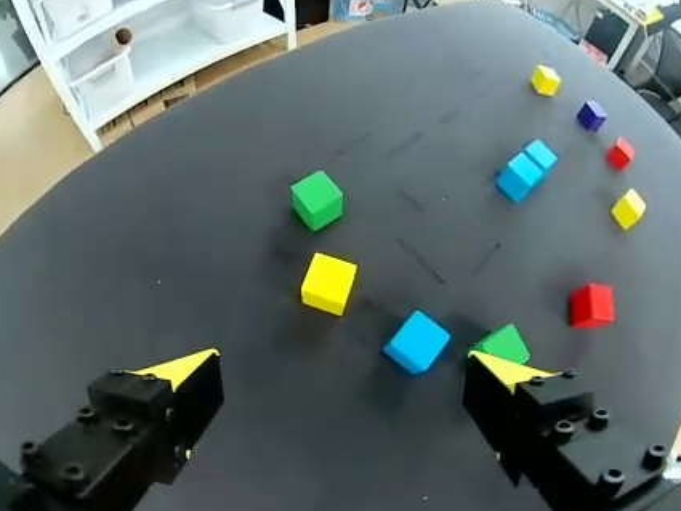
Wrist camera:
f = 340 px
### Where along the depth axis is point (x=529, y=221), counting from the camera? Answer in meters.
It's about 0.287 m away.

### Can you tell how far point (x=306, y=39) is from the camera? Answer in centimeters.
The camera is 156.9 cm from point (x=306, y=39).

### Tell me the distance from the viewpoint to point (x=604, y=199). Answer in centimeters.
30.9 cm.

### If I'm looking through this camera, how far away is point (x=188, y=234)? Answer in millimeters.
The depth is 262 mm.

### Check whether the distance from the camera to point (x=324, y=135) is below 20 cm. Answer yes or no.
No.

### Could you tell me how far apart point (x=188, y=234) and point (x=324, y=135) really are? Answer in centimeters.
About 16.0 cm apart.

